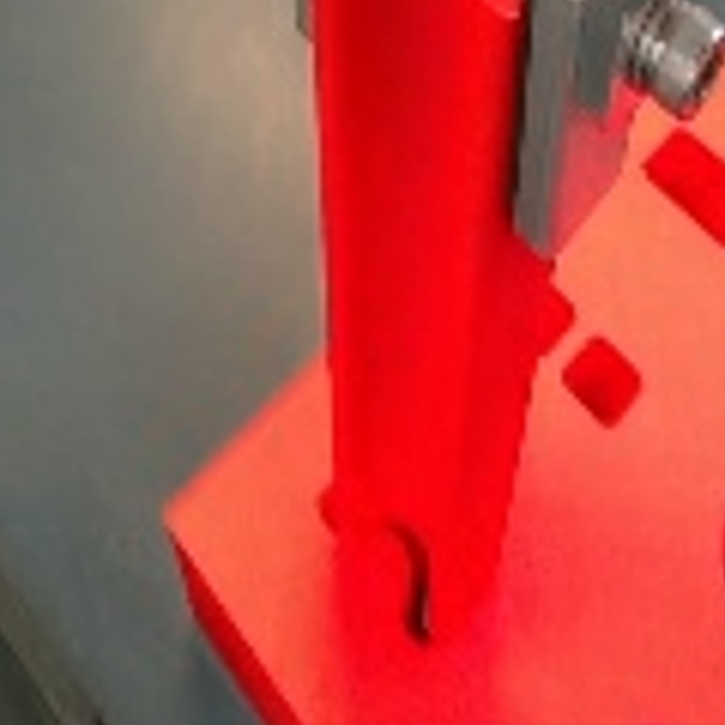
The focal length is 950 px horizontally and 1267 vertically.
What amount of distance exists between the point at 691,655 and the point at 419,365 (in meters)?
0.106

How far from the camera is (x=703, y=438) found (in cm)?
26.0

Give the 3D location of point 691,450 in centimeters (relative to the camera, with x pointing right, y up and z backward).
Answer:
(9.1, -1.8, -25.7)

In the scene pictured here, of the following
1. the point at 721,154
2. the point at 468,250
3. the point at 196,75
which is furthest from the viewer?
the point at 196,75

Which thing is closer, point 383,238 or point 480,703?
point 383,238

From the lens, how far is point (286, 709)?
0.770 ft

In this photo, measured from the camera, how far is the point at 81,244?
355 millimetres

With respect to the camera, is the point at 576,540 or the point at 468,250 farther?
the point at 576,540

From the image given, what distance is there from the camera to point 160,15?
1.345ft

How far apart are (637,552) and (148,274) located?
0.632ft

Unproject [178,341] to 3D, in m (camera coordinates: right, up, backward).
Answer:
(-0.065, 0.006, -0.336)

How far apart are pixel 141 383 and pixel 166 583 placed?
57mm

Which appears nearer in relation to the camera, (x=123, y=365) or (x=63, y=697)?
(x=63, y=697)

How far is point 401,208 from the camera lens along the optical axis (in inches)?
6.20

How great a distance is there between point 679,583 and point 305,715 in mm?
98

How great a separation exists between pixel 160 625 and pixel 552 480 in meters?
0.124

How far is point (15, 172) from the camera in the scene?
1.217 ft

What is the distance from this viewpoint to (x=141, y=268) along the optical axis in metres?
0.350

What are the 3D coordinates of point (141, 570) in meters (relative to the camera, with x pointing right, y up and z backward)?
(-0.068, -0.048, -0.299)

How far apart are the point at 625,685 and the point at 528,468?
4.9 centimetres

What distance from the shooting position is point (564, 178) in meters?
0.124

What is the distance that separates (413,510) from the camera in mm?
208

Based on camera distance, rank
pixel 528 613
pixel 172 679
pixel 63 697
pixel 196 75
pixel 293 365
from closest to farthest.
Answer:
1. pixel 63 697
2. pixel 528 613
3. pixel 172 679
4. pixel 293 365
5. pixel 196 75
